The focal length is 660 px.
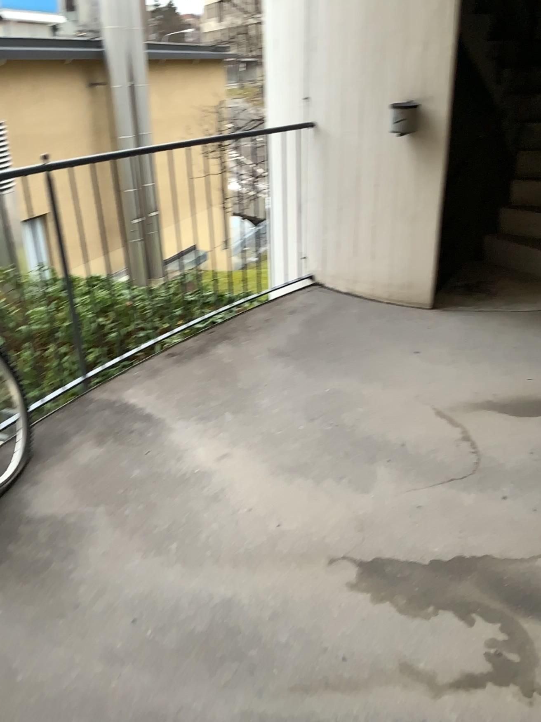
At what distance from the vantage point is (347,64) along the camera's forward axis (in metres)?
3.64

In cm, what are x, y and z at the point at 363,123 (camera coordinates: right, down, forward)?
(53, -136, 372)

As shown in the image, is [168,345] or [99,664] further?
[168,345]

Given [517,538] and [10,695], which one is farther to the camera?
[517,538]

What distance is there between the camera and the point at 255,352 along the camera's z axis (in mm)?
3416

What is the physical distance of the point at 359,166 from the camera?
382 cm

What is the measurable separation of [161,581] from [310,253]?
2789 mm

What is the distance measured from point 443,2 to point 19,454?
2.93m

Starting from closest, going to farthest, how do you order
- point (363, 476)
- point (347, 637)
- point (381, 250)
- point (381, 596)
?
point (347, 637)
point (381, 596)
point (363, 476)
point (381, 250)

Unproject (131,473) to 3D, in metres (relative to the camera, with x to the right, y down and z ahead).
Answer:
(-0.51, 0.41, 2.43)

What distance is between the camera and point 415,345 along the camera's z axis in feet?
11.4

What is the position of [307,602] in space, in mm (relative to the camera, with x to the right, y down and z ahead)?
(102, 670, 1844)

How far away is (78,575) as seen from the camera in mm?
1946

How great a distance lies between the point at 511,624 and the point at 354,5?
315 cm

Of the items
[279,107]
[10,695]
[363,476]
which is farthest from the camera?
[279,107]

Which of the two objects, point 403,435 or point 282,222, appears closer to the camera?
point 403,435

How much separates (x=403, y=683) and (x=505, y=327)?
2508 mm

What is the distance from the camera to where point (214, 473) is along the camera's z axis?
2.42 m

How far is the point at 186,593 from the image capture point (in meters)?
1.88

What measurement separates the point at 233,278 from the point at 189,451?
1.61m

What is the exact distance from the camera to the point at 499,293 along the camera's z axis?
13.9 ft

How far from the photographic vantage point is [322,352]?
134 inches

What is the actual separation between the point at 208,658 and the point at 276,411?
4.24ft
